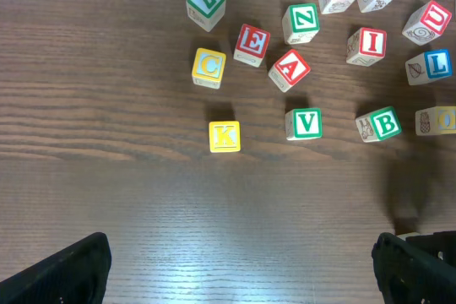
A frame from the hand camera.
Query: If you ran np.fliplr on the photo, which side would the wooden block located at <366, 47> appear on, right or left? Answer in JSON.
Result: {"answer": "left"}
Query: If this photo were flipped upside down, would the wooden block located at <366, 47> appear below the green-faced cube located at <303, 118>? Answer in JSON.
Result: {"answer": "yes"}
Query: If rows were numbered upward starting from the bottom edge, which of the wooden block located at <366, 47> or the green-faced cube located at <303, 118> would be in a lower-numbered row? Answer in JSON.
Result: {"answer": "the green-faced cube"}
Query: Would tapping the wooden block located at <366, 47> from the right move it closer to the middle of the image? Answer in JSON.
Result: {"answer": "yes"}
